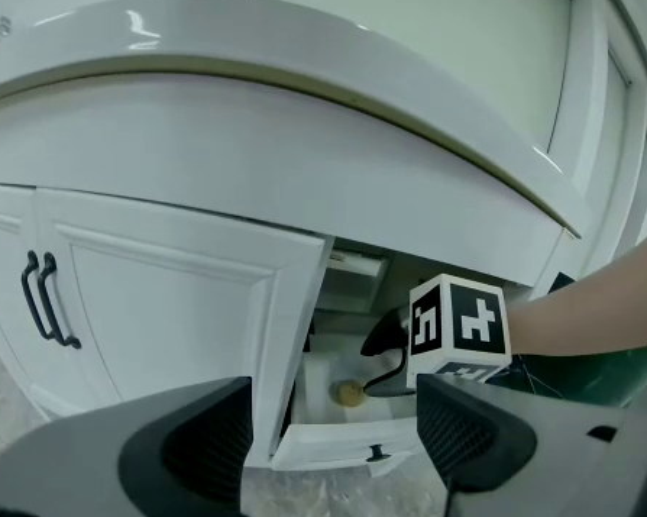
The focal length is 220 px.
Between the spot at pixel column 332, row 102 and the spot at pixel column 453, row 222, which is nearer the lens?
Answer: spot at pixel column 332, row 102
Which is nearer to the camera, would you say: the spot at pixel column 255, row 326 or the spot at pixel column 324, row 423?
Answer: spot at pixel column 255, row 326
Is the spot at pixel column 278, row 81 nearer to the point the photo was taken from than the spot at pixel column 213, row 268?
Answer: Yes.
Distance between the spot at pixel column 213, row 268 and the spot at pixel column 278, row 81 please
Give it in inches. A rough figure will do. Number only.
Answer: 5
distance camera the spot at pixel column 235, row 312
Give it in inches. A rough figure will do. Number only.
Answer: 7
